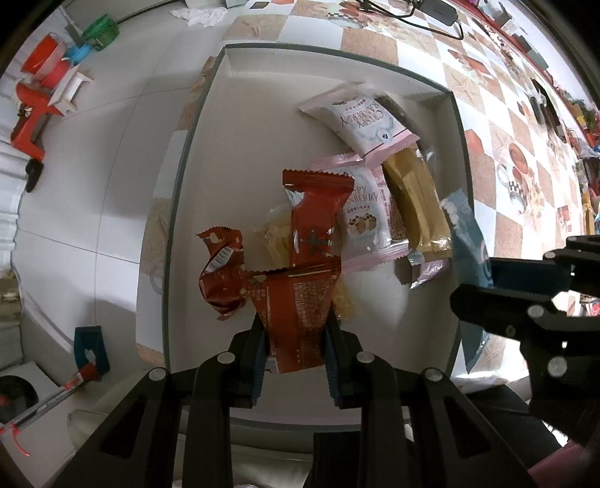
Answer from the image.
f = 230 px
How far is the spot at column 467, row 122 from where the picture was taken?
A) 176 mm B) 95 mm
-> A
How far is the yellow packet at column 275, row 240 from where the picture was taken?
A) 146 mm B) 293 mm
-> A
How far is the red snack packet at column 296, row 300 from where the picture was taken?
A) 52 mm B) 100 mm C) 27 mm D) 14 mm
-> B
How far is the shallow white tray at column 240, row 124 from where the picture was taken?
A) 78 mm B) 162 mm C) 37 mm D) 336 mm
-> B
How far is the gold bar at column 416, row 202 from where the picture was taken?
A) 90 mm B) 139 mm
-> B
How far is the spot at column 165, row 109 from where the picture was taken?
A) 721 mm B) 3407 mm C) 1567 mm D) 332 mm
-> A
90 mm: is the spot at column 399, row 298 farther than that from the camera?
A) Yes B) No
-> A
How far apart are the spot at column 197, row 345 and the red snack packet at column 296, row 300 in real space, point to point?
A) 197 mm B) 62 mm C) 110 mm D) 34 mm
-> C
